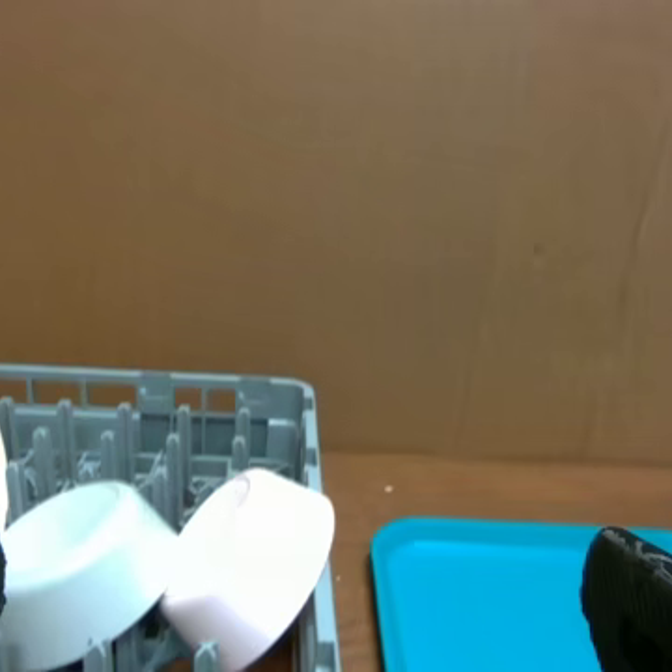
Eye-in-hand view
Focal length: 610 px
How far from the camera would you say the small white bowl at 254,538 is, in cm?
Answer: 32.1 cm
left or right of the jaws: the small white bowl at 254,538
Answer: Left
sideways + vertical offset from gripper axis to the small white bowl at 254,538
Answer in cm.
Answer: Left by 2.2 cm, then down by 16.5 cm
